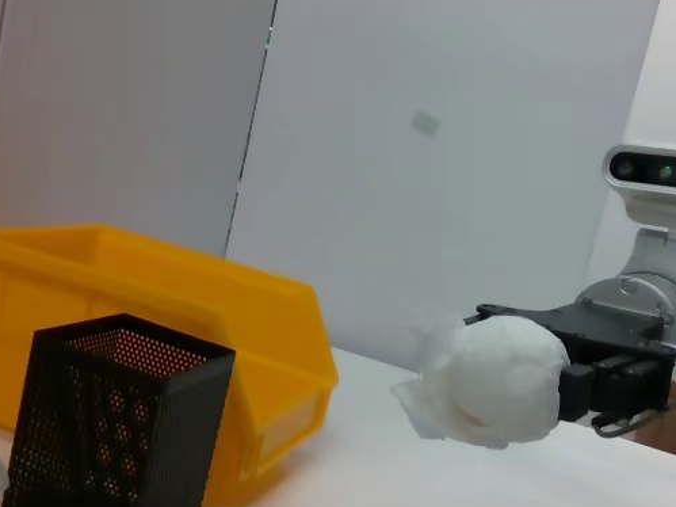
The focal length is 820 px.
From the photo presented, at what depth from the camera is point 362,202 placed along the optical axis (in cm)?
94.8

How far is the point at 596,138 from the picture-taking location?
0.87 metres

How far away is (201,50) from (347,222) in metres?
0.26

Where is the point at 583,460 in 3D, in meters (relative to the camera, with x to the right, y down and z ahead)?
(0.218, 0.184, 0.737)

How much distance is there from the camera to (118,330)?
450 mm

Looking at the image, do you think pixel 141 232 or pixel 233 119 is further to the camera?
pixel 233 119

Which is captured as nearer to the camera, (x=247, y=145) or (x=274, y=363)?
(x=274, y=363)

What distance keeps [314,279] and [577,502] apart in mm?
430

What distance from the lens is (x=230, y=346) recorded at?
46.2 centimetres

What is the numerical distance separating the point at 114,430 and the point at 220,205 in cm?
60.4

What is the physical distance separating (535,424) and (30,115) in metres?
0.45

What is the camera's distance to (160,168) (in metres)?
0.82

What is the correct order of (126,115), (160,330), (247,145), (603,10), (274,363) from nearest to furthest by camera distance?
(160,330) < (274,363) < (126,115) < (603,10) < (247,145)

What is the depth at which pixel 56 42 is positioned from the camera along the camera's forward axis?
0.63 metres

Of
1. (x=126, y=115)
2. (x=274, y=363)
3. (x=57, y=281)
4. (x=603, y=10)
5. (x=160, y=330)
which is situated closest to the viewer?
(x=160, y=330)

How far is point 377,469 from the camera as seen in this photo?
0.61 m

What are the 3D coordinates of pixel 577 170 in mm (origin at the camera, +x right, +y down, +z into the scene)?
(255, -89, 878)

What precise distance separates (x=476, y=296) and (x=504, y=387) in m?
0.55

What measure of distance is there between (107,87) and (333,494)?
390mm

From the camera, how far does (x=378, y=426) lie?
70.6 cm

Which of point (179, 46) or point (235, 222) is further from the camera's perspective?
point (235, 222)

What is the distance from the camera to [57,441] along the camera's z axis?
1.255 ft

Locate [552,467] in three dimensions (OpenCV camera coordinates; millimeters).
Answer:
(182, 182, 703)
